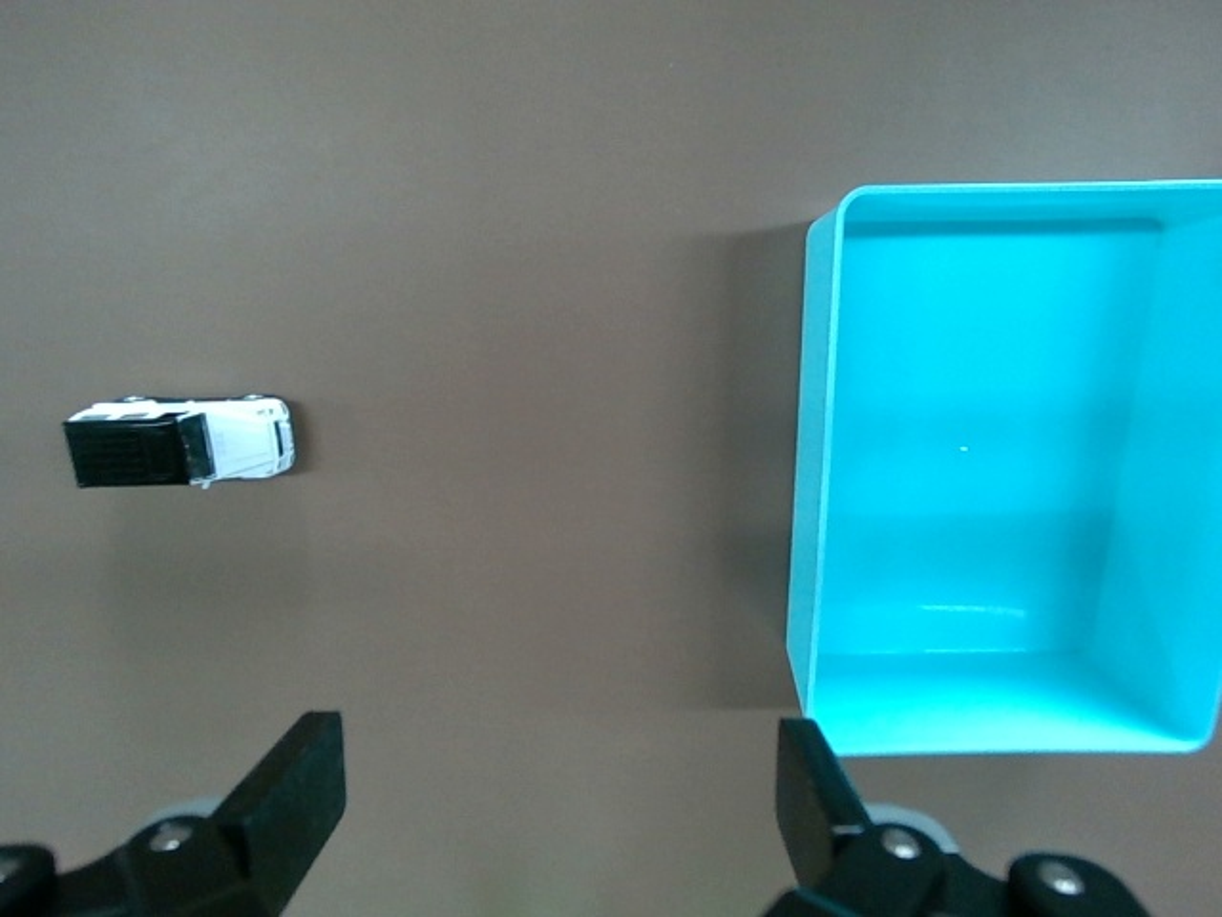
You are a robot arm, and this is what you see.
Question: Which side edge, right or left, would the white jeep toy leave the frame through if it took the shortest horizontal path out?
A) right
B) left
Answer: B

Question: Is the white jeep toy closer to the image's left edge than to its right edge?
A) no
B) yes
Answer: B

